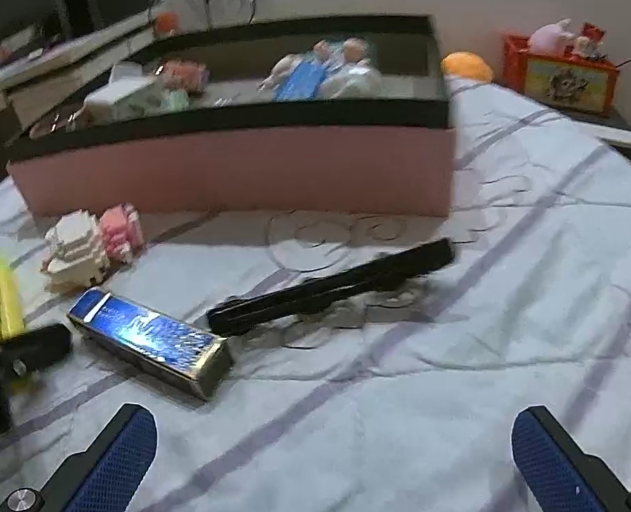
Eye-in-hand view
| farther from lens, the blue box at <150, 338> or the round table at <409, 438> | blue box |
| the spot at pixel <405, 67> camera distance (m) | 0.353 |
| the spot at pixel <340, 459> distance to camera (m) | 0.117 |
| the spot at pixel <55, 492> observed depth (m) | 0.064 |
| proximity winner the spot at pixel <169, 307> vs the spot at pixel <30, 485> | spot at pixel <30, 485> |
